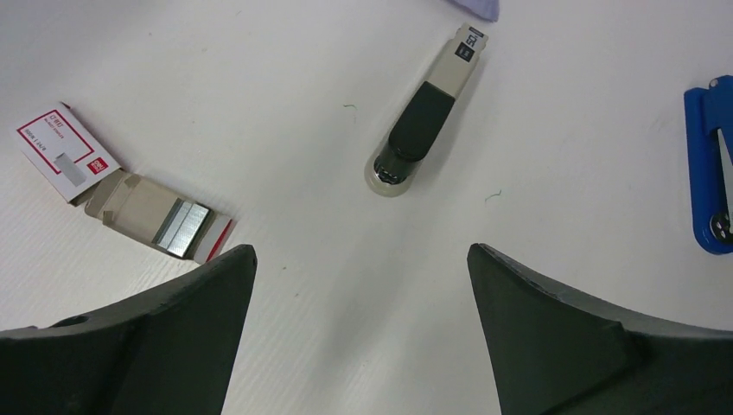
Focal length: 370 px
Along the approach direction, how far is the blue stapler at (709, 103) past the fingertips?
0.199 m.
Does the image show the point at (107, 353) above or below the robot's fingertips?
Below.
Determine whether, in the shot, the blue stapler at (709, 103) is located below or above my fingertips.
Above.
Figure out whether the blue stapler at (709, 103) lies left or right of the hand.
Right.
